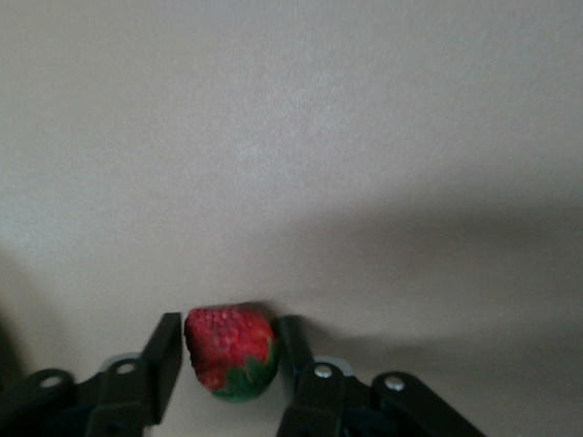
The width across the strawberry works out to 31 millimetres.
